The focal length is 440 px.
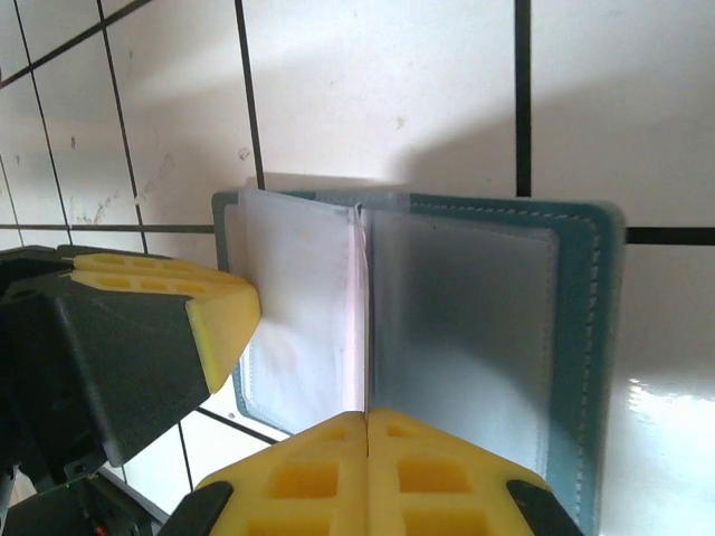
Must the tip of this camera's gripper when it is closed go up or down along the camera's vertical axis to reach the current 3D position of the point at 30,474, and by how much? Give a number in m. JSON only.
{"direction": "down", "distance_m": 0.024}

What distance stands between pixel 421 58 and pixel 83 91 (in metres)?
0.210

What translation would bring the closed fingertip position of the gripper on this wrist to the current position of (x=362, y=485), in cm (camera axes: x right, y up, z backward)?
(-0.1, 0.4, 3.1)

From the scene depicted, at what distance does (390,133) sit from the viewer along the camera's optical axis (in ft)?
0.433

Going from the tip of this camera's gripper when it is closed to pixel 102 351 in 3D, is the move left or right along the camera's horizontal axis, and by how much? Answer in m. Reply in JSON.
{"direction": "left", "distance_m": 0.074}

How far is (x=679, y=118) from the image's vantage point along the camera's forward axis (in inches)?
3.56

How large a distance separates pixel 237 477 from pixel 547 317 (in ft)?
0.269

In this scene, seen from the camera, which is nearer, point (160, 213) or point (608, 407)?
point (608, 407)

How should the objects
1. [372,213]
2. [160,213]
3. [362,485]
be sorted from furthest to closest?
[160,213] → [372,213] → [362,485]

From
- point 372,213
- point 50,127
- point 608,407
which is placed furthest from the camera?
point 50,127

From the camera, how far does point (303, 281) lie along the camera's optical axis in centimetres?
15.9

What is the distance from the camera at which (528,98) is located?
0.107m

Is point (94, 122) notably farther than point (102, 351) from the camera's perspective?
Yes

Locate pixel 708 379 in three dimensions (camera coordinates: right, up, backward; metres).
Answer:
(0.079, -0.024, -0.098)

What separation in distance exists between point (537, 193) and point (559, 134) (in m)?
0.015

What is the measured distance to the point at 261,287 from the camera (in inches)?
6.86

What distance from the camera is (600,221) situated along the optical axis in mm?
100

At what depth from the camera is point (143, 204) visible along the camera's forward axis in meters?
0.228

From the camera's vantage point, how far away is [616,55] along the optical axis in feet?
0.310

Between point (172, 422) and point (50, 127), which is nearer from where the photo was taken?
point (172, 422)

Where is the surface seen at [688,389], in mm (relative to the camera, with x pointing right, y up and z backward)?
(76, -27, -100)

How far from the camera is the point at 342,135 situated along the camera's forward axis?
0.143 metres

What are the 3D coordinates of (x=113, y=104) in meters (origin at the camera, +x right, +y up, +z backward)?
(-0.125, 0.086, -0.224)

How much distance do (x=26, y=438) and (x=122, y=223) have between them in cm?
15.1

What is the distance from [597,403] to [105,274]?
148 mm

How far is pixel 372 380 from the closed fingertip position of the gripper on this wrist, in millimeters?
58
